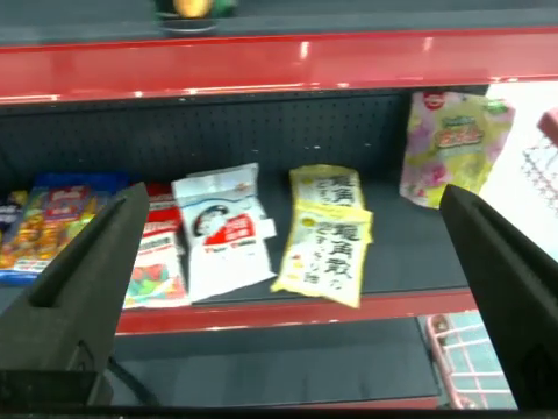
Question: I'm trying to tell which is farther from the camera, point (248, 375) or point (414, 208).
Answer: point (248, 375)

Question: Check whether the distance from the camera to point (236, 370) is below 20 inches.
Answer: no

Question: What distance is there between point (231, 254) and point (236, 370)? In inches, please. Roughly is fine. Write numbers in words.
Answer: seventeen inches

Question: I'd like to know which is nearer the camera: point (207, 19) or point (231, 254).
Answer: point (207, 19)

